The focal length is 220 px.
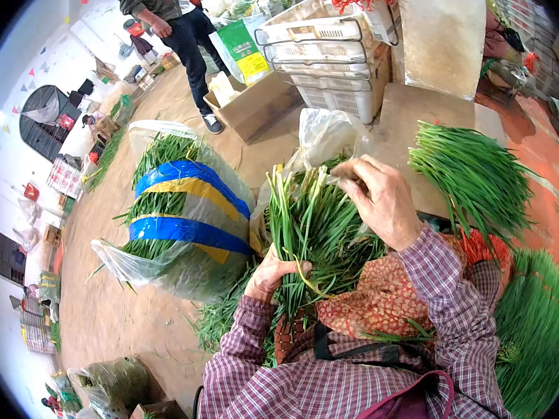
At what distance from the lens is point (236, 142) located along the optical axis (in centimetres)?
133.6

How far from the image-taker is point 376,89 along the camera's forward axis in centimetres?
81.3

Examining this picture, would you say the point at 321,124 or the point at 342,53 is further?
the point at 342,53

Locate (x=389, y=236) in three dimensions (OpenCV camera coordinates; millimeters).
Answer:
(125, 31, 221)

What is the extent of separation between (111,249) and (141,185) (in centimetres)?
24.9

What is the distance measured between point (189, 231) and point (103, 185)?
294.2 cm

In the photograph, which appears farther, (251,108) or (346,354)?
(251,108)

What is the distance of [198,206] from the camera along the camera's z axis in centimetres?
55.7

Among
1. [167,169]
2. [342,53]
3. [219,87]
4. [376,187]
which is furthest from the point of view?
[219,87]

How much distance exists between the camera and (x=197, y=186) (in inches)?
21.91

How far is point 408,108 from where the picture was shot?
19.24 inches

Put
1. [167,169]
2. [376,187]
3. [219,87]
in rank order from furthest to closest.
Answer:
[219,87], [167,169], [376,187]

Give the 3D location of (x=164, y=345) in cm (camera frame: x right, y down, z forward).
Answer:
(-67.4, 79.0, 93.3)

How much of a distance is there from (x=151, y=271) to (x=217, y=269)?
0.774 feet

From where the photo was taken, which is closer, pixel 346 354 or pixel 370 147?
pixel 346 354

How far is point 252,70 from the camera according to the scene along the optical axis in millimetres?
1048

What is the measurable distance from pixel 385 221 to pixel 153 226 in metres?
0.545

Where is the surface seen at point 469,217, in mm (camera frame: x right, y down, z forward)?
(435, 17, 348)

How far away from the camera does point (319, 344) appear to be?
14.77 inches

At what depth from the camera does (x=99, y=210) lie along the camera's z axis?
6.440 feet

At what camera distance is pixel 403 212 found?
0.694 feet

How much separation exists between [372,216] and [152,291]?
4.587ft

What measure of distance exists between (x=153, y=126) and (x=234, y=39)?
0.779m
